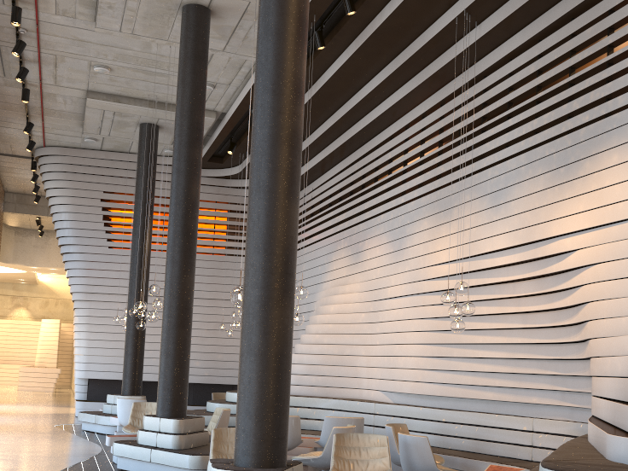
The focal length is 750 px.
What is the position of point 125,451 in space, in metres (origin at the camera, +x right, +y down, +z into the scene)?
(-2.36, 2.69, 9.27)

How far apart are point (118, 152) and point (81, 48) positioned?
5944 millimetres

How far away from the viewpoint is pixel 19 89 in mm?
14023

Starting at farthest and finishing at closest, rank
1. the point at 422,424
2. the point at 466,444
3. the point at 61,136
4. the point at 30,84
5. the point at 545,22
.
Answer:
1. the point at 61,136
2. the point at 30,84
3. the point at 422,424
4. the point at 466,444
5. the point at 545,22

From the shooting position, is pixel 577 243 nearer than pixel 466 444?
Yes

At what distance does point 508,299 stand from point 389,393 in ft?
10.3

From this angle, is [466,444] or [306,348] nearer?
[466,444]

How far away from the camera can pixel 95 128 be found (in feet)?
51.3

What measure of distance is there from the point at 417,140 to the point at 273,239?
6.63 meters

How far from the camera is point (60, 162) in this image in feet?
57.6

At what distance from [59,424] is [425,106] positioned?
32.2ft

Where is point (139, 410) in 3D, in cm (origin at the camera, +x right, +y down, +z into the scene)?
(-265, 266, 1133)

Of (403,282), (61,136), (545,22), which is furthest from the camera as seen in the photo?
(61,136)

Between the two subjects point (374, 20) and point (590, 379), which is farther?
point (374, 20)

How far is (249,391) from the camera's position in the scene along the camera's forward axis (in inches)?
203

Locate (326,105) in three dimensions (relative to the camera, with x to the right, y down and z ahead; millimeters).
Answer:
(214, -2161, 12825)

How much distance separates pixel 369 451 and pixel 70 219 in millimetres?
12145

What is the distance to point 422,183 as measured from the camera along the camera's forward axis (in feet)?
36.2

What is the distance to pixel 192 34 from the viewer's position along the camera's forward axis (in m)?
10.0

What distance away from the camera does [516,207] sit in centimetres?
855

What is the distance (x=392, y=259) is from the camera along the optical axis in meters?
11.7

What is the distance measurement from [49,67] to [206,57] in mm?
4143

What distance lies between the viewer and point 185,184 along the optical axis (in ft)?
31.7
